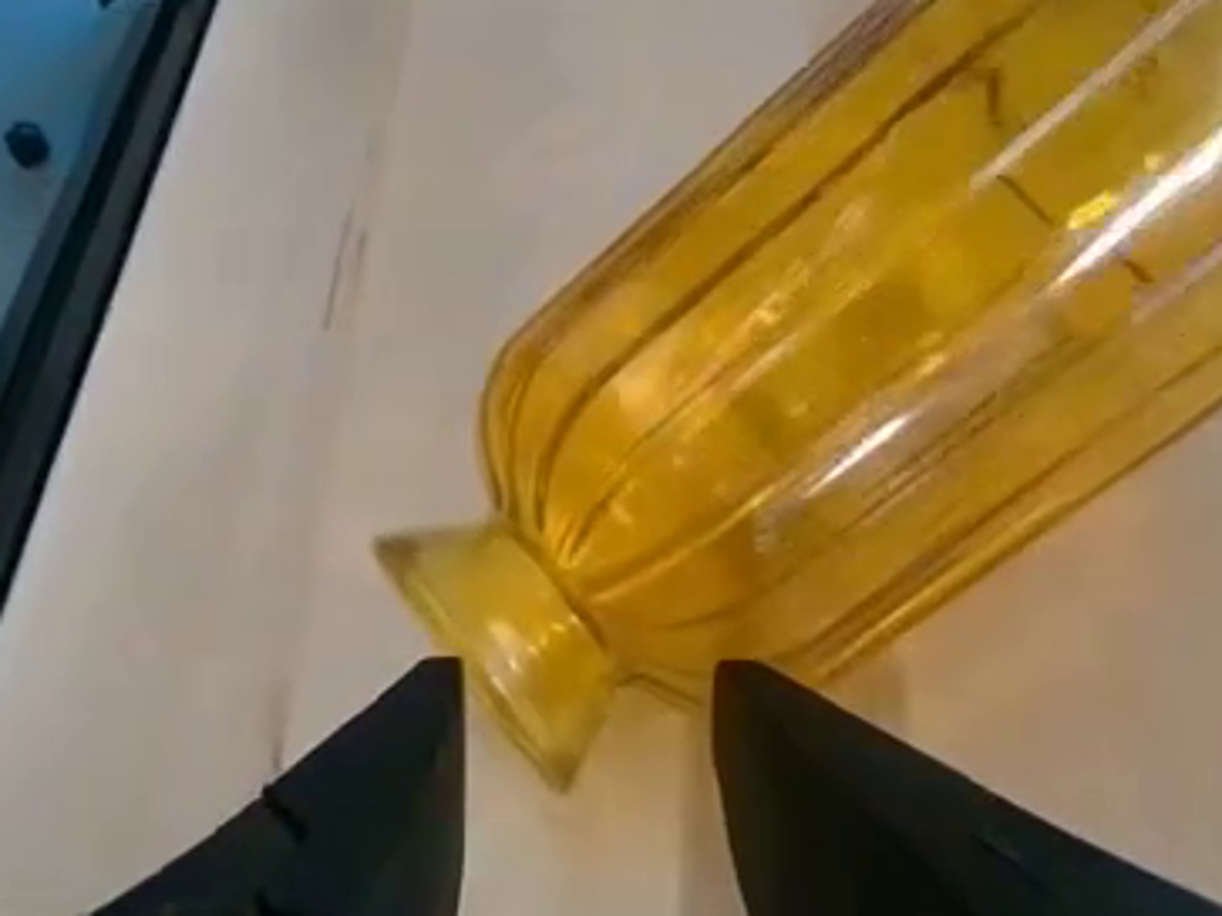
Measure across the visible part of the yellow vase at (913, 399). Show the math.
Real size: about 5.5 cm
Endpoints: (721, 148), (1021, 541)
Size in the image = sqrt((1021 - 721)^2 + (541 - 148)^2) = 494 px
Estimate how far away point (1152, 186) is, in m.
0.104
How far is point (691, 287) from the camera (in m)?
0.114
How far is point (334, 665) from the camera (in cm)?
15.9
